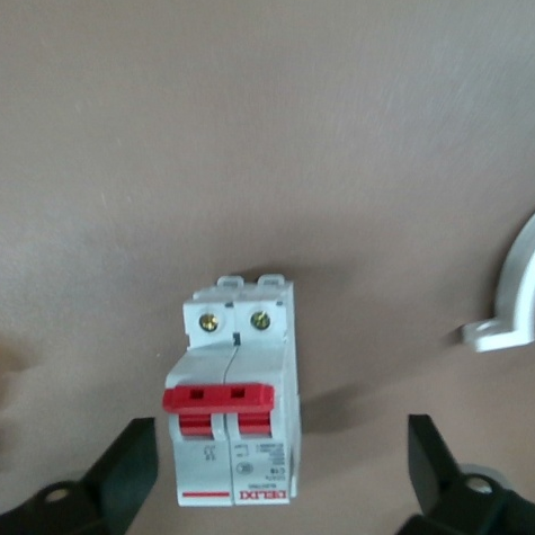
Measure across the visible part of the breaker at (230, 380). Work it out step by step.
Actual size: about 8.7 cm
Edge pixels: (225, 277), (236, 503)
Size in pixels = sqrt((236 - 225)^2 + (503 - 277)^2) = 226 px
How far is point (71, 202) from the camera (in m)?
0.187
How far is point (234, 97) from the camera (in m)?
0.177
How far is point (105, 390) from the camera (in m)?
0.202
